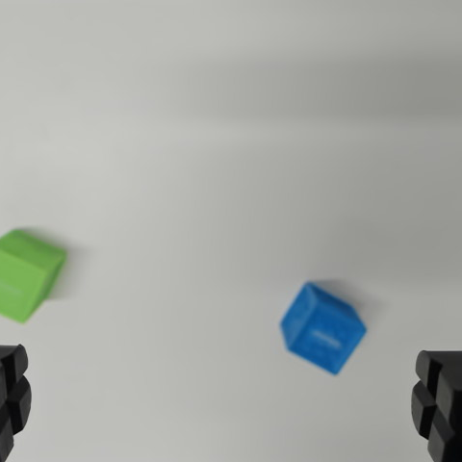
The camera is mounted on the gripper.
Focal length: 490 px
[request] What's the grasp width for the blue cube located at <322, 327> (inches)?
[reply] 2.8 inches
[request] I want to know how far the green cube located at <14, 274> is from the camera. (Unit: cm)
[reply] 41.0 centimetres
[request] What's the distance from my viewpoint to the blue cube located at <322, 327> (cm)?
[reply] 43.4 centimetres
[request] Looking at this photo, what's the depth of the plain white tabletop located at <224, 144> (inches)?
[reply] 17.4 inches
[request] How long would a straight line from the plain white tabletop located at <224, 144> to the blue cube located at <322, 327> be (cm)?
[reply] 18.7 centimetres
